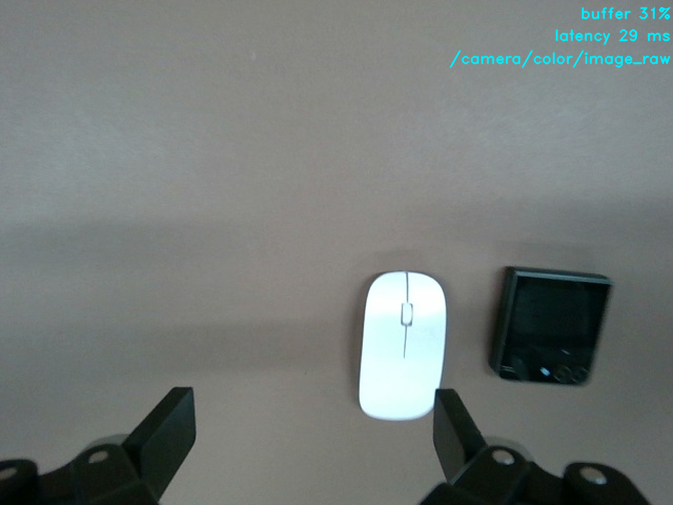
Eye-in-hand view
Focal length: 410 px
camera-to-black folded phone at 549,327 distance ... 11 inches
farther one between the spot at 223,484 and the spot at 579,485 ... The spot at 223,484
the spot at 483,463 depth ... 4 inches
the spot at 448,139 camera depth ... 11 inches
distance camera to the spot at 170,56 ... 10 inches
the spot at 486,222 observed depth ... 11 inches
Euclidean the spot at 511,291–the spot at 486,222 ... 2 inches
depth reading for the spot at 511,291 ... 11 inches
